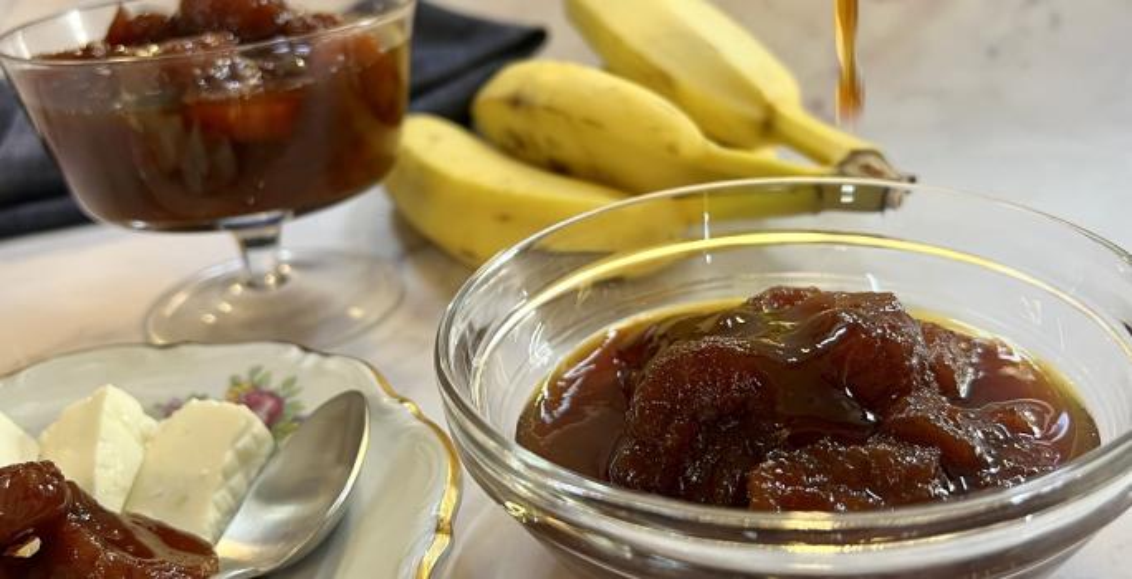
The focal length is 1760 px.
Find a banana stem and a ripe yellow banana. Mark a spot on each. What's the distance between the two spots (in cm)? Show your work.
Banana stem: at (815, 136), depth ≈ 54.3 cm
Ripe yellow banana: at (608, 129), depth ≈ 54.6 cm
Difference in the image plane ≈ 6.4 cm
Depth difference = 54.6 - 54.3 = 0.3 cm
Distance = √(difference in the image plane² + depth difference²) = √(6.4² + 0.3²) = 6.4 cm
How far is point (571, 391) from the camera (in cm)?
41.6
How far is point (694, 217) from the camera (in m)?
0.461
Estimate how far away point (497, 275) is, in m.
0.433
